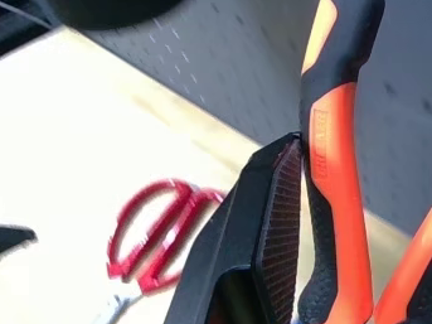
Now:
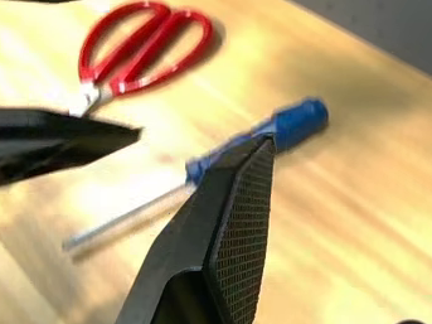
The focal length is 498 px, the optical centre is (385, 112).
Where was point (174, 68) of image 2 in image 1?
hidden
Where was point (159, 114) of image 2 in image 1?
hidden
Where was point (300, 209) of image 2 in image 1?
out of view
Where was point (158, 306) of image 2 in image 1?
on the gripper
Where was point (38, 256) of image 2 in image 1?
out of view
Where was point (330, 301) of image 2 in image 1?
out of view
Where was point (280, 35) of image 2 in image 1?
hidden
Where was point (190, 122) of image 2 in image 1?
hidden
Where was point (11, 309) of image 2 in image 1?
out of view
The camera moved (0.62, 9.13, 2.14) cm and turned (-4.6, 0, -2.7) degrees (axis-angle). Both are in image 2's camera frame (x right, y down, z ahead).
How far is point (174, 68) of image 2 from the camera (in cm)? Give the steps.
Match in image 1: hidden, so can't triangulate
Depth by eye ≈ 31.0 cm
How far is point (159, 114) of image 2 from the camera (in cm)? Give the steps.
Match in image 1: hidden, so can't triangulate
Depth by eye ≈ 29.7 cm
